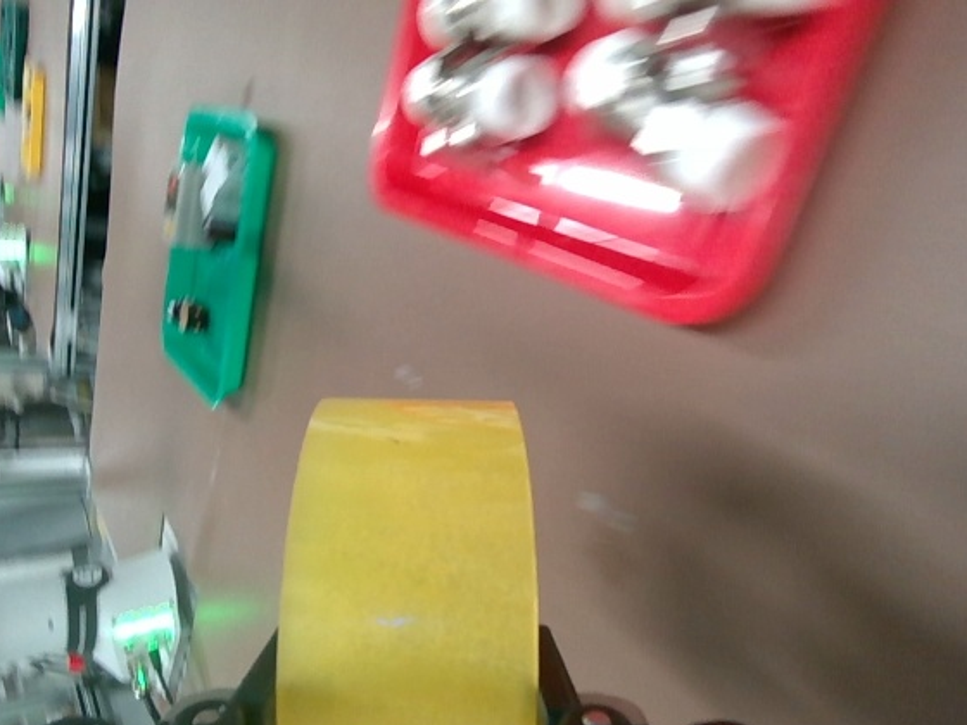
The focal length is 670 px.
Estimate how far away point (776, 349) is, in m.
0.297
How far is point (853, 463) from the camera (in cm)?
27.3
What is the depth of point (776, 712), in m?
0.298
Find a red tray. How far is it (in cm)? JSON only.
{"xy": [565, 202], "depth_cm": 39.0}
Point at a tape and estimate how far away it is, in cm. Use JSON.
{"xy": [408, 682], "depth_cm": 11.9}
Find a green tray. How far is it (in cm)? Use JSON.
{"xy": [214, 275], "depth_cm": 83.9}
